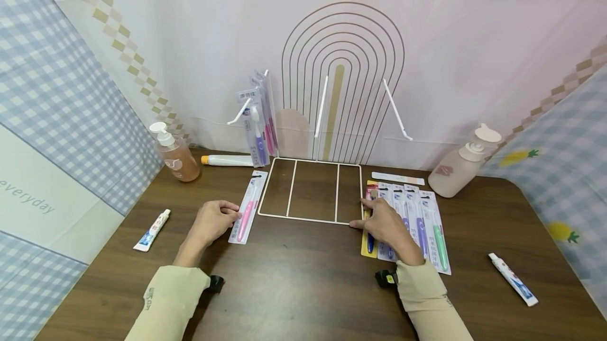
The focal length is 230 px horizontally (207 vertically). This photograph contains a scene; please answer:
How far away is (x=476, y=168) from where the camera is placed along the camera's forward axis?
0.519 m

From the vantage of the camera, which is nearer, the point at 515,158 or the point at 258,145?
the point at 258,145

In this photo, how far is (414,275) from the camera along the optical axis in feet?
1.235

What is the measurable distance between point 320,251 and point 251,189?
0.247m

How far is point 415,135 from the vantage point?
22.11 inches

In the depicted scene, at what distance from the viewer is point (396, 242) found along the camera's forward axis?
0.414 m

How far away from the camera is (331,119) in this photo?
566 mm

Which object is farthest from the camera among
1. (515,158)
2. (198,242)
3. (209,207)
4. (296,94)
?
(515,158)

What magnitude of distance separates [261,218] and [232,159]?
0.218m

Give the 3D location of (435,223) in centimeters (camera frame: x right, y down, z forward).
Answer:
(31.8, 13.8, 53.9)

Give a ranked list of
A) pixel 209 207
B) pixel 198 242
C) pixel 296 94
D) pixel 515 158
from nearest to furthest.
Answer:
1. pixel 198 242
2. pixel 209 207
3. pixel 296 94
4. pixel 515 158

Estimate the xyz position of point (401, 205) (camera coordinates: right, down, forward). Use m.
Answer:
(0.252, 0.098, 0.573)

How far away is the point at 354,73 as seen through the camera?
46.3 cm

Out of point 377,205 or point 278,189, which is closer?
point 377,205

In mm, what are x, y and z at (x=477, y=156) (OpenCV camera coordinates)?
(386, -34, 496)

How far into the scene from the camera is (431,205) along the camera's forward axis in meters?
0.574

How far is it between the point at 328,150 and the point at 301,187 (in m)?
0.144

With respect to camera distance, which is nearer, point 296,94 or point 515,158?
point 296,94

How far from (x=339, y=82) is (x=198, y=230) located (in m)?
0.437

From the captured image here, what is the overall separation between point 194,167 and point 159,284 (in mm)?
320

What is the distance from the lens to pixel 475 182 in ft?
2.088

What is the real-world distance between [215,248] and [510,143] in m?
0.752

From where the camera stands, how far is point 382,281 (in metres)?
0.444
